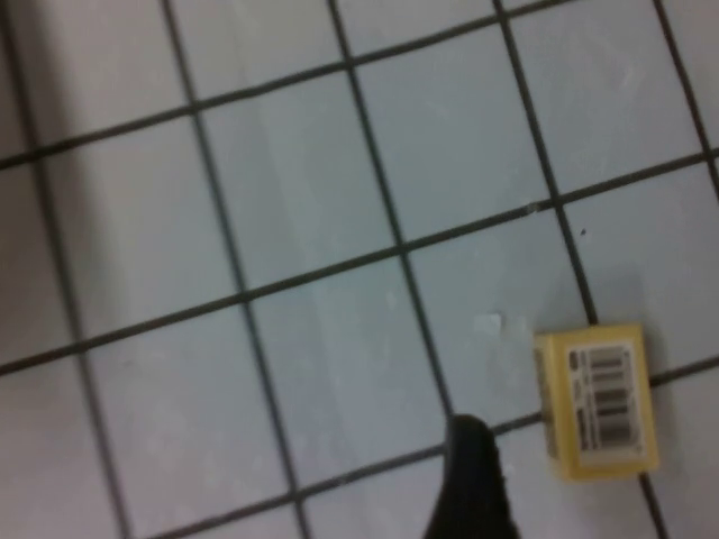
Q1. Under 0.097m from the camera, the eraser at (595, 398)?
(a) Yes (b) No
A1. (b) No

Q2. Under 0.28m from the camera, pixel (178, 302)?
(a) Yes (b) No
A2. (a) Yes

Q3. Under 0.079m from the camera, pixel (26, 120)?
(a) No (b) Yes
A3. (a) No

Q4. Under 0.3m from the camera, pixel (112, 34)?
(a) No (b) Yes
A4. (b) Yes

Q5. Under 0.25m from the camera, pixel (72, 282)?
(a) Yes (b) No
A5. (a) Yes

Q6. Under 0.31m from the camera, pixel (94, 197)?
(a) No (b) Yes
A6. (b) Yes

